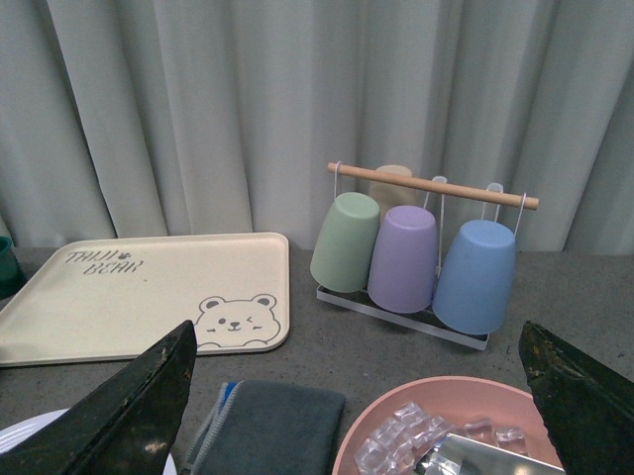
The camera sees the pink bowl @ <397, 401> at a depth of 12.1 in.
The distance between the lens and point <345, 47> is 20.1 in.
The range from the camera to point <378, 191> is 21.0 in.
